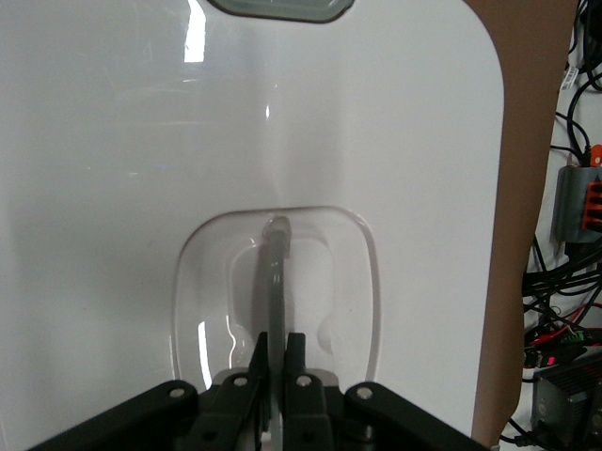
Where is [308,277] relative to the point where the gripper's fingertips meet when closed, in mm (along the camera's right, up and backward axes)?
(13, 40, -1)

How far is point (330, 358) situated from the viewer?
0.174m

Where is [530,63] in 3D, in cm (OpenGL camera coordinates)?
(24.9, 18.2, -39.6)

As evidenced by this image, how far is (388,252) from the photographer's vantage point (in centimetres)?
17.3

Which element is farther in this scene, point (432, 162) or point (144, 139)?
point (432, 162)

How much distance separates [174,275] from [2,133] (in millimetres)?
81

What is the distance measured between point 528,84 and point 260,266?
1.324 ft

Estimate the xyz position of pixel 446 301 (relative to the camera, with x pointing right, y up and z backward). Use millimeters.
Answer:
(73, -37, -186)

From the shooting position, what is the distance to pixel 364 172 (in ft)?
0.531

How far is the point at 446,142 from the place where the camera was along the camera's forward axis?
0.553 ft

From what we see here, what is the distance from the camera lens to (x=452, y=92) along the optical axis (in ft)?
0.537

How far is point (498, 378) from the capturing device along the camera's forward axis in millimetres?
484

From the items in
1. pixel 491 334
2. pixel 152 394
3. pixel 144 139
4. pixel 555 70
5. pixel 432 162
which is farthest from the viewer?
pixel 491 334

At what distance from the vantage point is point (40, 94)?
13.0 cm

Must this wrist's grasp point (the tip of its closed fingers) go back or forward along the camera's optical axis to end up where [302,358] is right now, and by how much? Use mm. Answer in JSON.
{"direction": "back", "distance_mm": 26}

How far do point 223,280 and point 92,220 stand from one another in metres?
0.055

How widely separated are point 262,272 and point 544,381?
54.2cm

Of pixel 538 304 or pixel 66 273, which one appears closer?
pixel 66 273

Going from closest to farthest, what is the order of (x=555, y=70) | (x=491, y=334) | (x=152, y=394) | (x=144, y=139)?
(x=152, y=394), (x=144, y=139), (x=555, y=70), (x=491, y=334)

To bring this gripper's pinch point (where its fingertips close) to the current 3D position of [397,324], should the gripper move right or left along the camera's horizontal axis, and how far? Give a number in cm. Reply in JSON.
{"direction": "right", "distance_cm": 5.7}

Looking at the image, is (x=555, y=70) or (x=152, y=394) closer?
(x=152, y=394)

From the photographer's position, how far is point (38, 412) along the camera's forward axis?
15.6 centimetres

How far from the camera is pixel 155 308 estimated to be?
14.9cm

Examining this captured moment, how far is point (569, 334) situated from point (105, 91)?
60.1 centimetres

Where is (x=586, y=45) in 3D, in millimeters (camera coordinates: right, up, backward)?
(319, 208, -410)

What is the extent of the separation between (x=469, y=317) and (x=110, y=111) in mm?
191

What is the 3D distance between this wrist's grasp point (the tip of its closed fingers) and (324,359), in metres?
0.022
